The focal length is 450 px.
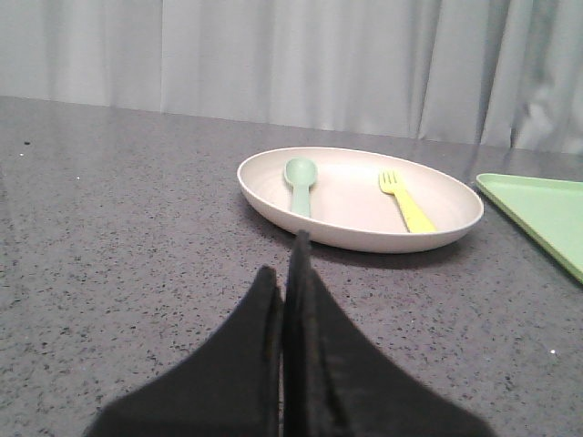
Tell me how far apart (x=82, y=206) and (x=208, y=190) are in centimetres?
11.5

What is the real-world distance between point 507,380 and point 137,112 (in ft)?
2.173

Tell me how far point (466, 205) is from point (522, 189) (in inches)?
6.93

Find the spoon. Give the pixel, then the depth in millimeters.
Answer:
[301,182], 450 millimeters

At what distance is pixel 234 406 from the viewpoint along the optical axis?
5.9 cm

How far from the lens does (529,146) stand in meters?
0.782

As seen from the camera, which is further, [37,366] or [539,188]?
[539,188]

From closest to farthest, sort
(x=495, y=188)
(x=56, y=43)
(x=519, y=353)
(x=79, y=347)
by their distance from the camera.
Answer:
1. (x=79, y=347)
2. (x=519, y=353)
3. (x=495, y=188)
4. (x=56, y=43)

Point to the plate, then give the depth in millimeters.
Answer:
[355,235], 321 millimeters

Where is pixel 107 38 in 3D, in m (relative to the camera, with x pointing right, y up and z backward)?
(-0.290, 0.250, -0.705)

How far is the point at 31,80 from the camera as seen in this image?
73.2cm

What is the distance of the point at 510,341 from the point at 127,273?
24.1 centimetres

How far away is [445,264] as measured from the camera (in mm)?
352

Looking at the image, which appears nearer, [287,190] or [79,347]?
[79,347]

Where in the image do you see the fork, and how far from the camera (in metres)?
[405,203], 0.428 metres

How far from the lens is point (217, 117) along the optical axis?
75.7 cm

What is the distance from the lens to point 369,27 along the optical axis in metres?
0.702

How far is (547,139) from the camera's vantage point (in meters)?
0.775

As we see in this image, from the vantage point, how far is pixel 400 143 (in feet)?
2.397

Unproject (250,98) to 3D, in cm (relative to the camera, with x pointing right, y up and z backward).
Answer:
(-7.0, 16.6, -74.3)
